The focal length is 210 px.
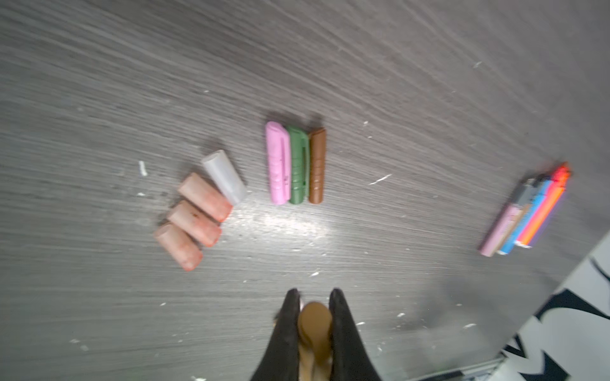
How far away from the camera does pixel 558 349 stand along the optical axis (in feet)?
1.785

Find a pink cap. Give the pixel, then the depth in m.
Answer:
(278, 162), 0.153 m

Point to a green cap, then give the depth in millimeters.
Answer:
(298, 165), 158 millimeters

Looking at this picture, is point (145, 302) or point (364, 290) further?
point (364, 290)

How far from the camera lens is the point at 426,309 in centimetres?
34.7

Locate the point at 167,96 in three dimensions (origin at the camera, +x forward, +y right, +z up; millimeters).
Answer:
(128, -86, 49)

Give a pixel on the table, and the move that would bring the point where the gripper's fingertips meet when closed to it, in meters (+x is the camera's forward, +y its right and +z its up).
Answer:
(98,98), offset (0.023, -0.119, 0.095)

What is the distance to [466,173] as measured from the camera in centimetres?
24.0

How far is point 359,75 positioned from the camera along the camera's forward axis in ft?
0.518

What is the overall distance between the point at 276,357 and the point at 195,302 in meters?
0.177

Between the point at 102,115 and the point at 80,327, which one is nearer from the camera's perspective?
the point at 102,115

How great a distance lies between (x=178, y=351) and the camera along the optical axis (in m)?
0.216

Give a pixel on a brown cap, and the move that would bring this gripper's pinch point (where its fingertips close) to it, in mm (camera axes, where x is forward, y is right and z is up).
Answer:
(317, 167), offset (69, 5, 62)

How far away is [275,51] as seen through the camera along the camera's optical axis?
135mm

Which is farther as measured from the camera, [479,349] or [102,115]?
[479,349]

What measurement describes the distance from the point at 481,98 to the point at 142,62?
27.0 cm

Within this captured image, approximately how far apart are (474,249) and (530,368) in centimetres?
58.7

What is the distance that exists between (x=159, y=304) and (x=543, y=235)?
0.569 m

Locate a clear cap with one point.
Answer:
[224,177]

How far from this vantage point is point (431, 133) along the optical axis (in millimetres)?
201

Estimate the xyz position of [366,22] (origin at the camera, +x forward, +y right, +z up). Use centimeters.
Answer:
(14.5, 3.8, 10.2)

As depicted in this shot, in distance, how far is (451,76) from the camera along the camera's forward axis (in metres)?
0.183

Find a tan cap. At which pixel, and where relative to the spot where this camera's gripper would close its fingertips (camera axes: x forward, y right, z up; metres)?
[315,318], offset (-0.021, 0.002, 0.006)
